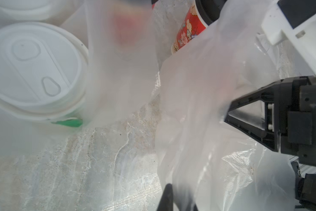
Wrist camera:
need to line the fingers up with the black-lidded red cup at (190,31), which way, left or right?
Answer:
right
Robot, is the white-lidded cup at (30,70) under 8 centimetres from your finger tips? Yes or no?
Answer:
no
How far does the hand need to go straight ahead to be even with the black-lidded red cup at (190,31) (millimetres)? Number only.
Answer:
238
